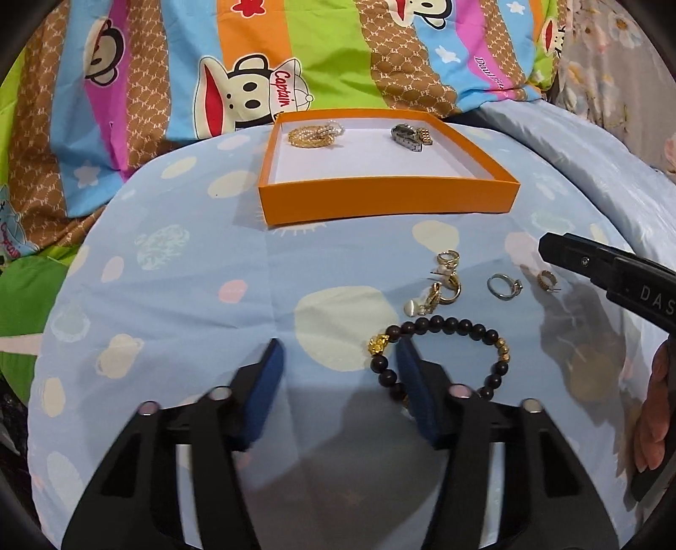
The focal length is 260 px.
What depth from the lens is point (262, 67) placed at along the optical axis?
0.348 m

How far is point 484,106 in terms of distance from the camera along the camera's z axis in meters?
0.380

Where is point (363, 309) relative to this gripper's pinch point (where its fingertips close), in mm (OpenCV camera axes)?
(14, -16, 10)

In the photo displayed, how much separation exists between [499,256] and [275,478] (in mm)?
192

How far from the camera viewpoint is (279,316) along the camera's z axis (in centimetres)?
13.8

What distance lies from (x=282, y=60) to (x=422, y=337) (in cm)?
49.7

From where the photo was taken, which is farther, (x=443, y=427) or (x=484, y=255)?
(x=484, y=255)

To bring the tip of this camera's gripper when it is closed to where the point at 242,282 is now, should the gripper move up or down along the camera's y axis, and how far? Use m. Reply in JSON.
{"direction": "up", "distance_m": 0.030}

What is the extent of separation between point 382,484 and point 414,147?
308 mm

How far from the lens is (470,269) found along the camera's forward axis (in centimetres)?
15.5

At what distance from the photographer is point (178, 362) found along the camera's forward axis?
4.69 inches

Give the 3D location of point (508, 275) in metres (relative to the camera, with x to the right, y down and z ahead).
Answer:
(0.117, 0.000, 0.151)

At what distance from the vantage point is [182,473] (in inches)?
3.17

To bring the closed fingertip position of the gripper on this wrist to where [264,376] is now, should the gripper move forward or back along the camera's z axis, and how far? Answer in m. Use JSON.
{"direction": "back", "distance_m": 0.041}

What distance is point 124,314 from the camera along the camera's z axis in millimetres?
137

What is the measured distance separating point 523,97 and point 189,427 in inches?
34.96

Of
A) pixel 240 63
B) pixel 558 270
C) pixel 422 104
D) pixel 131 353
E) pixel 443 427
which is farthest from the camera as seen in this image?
pixel 422 104

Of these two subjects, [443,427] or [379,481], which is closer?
[443,427]

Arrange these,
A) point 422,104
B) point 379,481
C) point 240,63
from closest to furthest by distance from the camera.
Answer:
point 379,481, point 240,63, point 422,104

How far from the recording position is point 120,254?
175 mm

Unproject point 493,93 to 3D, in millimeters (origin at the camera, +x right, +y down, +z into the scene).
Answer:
(352, -410, 403)

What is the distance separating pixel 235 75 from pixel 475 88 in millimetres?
472

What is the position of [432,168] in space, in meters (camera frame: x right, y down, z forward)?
(0.098, -0.110, 0.242)

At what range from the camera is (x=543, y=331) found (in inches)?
4.83

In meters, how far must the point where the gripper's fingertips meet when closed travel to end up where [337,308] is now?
0.020

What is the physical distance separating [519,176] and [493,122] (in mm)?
240
